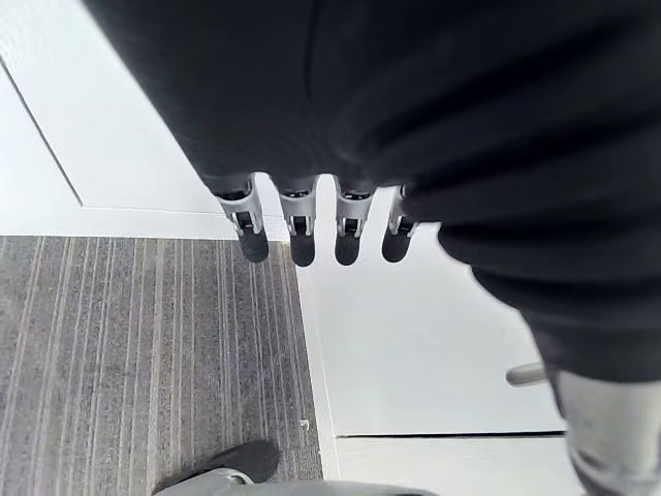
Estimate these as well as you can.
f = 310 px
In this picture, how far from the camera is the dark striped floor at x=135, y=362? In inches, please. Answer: 20.6in
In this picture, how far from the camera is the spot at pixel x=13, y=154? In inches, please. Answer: 16.1in
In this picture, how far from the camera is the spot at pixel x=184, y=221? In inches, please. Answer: 23.7in
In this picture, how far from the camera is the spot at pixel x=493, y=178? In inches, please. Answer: 2.3in
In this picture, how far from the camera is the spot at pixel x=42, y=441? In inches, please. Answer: 17.7in
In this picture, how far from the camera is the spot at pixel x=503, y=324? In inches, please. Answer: 7.7in
